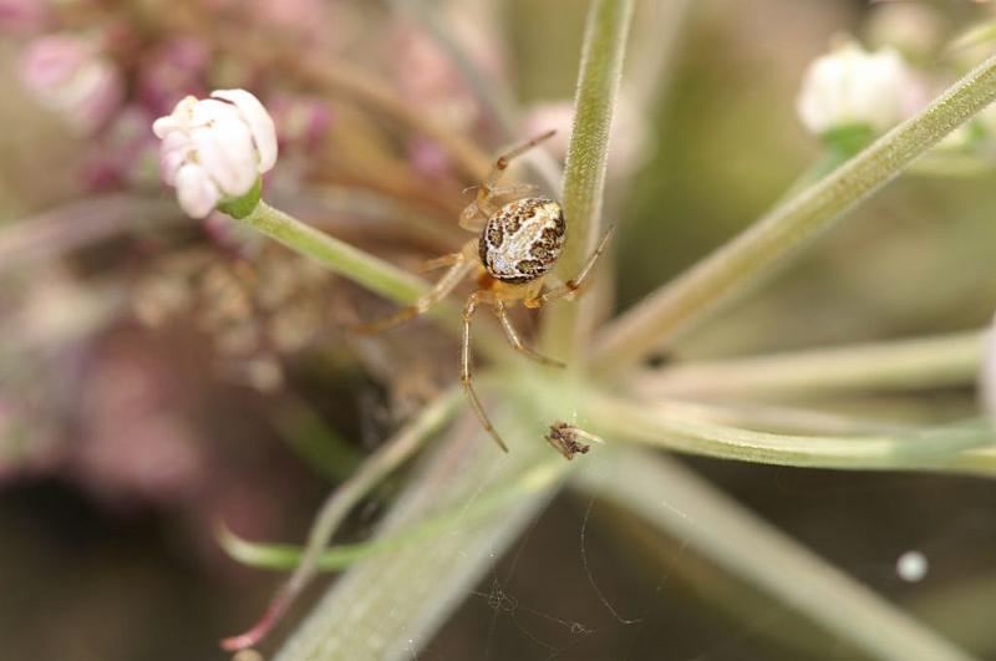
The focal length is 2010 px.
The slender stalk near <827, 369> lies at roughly 3.1 inches from the camera.
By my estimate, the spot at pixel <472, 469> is 2.8 inches from the camera.
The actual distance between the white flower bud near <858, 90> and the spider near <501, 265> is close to 0.5 inches.
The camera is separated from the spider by 2.7 inches.
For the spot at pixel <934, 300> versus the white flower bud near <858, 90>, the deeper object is the spot at pixel <934, 300>.
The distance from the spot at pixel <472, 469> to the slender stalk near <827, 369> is 0.6 inches.
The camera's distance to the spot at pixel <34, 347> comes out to 3.3 inches.
